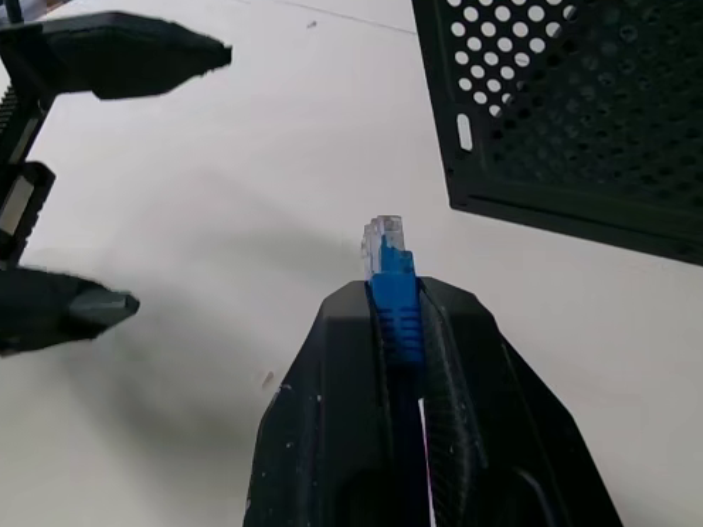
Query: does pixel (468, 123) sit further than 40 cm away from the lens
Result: no
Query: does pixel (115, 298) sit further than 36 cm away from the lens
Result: no
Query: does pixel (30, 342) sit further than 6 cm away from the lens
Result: yes
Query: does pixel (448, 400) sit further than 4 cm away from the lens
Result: yes
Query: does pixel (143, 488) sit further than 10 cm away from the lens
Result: yes
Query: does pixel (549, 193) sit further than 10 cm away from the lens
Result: yes
